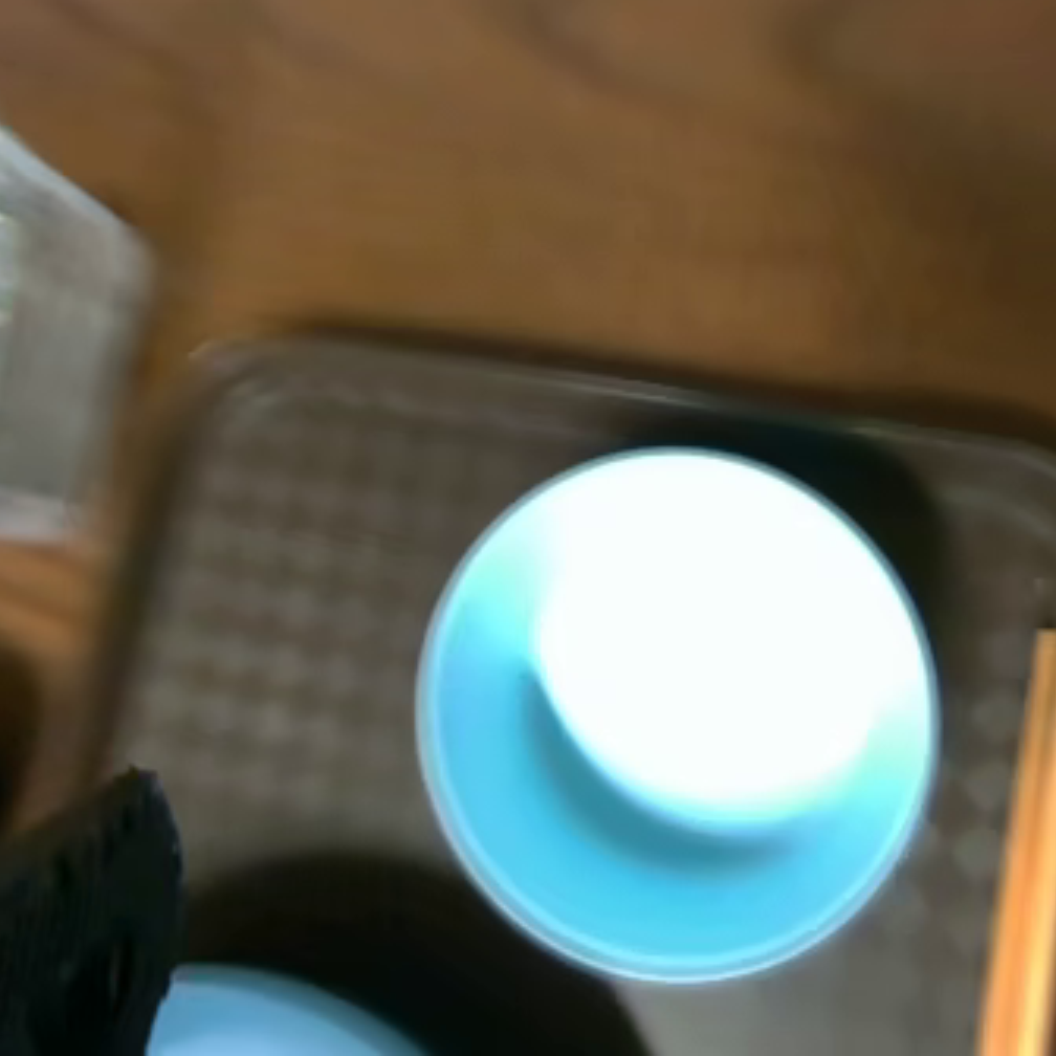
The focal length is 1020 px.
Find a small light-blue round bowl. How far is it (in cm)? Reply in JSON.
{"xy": [680, 715], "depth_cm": 27.8}
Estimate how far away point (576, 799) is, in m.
0.27
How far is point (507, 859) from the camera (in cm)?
24.9
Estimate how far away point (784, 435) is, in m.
0.29
